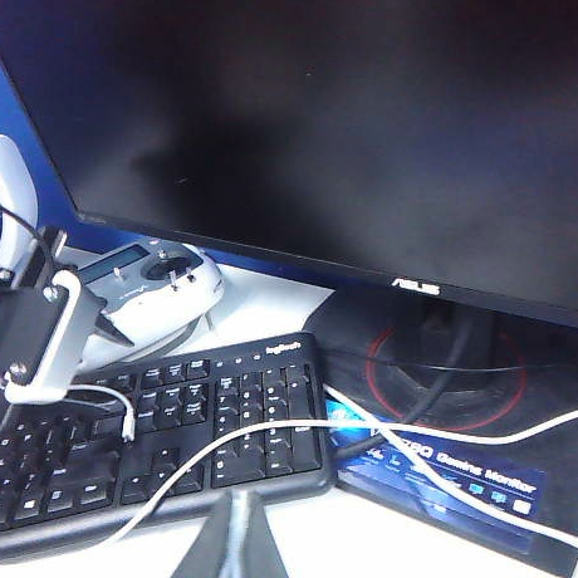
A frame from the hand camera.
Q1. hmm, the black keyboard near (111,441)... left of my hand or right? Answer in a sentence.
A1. For alignment with the black keyboard near (111,441), the direction of travel is left.

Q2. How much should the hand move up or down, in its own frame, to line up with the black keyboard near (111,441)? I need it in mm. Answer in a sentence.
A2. For the arm to point straight at the black keyboard near (111,441), its up/down shift in the gripper's own frame is 252 millimetres down.

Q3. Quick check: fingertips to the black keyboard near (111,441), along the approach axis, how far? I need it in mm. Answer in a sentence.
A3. To be level with the black keyboard near (111,441), the gripper must still advance 238 millimetres.

